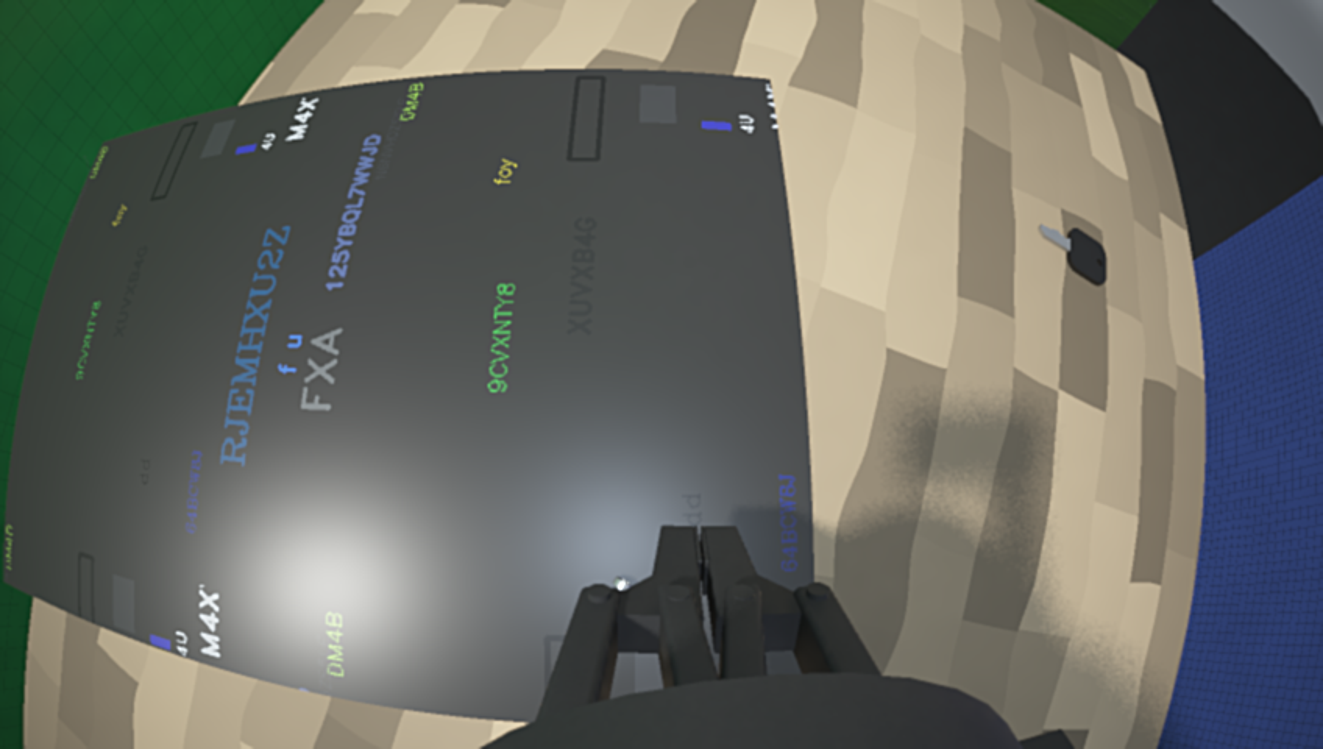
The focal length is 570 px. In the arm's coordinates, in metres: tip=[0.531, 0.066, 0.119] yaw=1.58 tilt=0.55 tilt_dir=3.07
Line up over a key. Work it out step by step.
Key: at (1080, 253)
Where the gripper would land: (680, 541)
Gap right in the image: about 0.192 m
Gap up in the image: about 0.121 m
Image right, in the arm's axes = (cos(yaw), sin(yaw)) = (cos(1.58), sin(1.58)) = (-0.009, 1.000)
Image up, in the arm's axes = (-sin(yaw), cos(yaw)) = (-1.000, -0.009)
Move = gap right * image right + gap up * image up = 0.192 * (-0.009, 1.000) + 0.121 * (-1.000, -0.009) = (-0.123, 0.191) m
Goal = tip + move = (0.531, 0.066) + (-0.123, 0.191) = (0.408, 0.257) m
Distance to move = sqrt((-0.123)^2 + 0.191^2) = 0.227 m
Lined up to begin with (within 0.02 m)? 0.227 >= 0.02, so no
